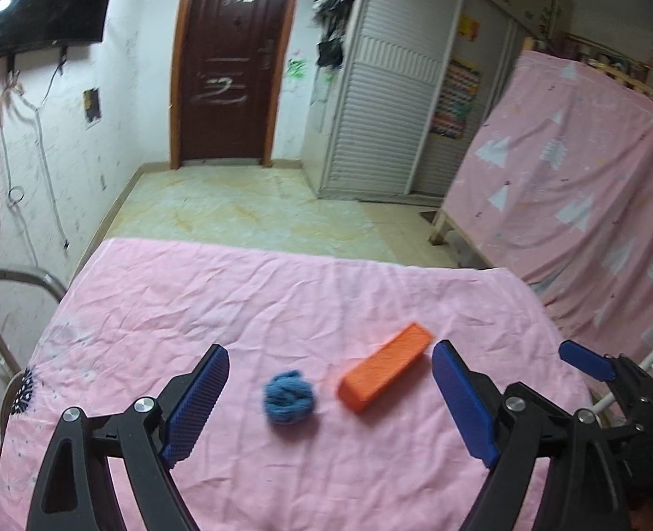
Question: What's the depth to pixel <485, 215>?
Answer: 140 cm

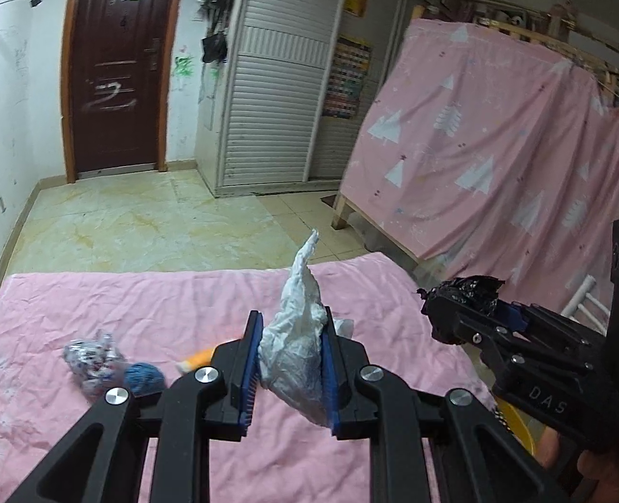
Question: What's the depth to pixel <99, 144>?
Answer: 181 cm

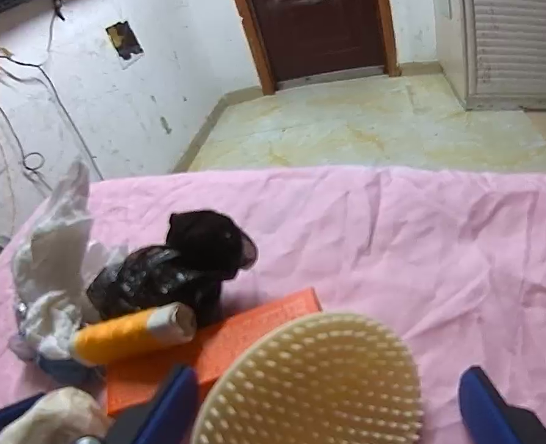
Question: What's the depth to pixel <496, 296>?
Answer: 12 cm

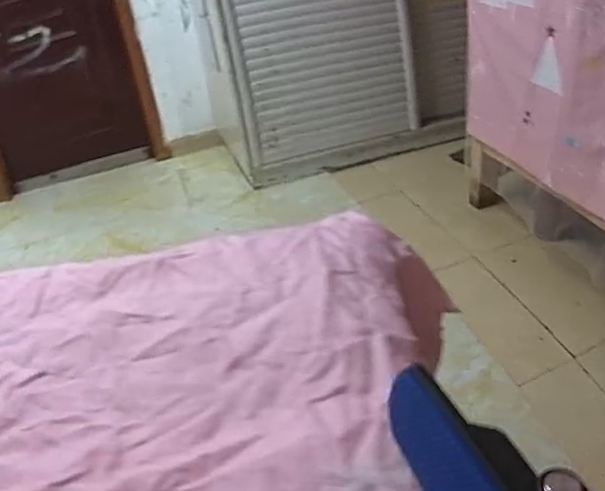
Question: What's the depth to pixel <168, 81>?
Answer: 247 cm

